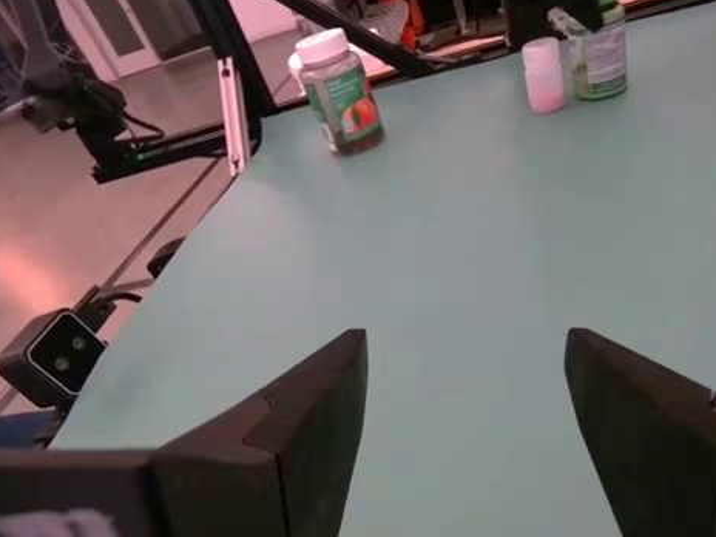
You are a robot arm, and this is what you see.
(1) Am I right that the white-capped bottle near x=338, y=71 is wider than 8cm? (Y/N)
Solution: N
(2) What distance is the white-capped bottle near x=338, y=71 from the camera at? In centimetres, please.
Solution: 48.1
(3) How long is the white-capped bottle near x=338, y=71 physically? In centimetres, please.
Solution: 11.9
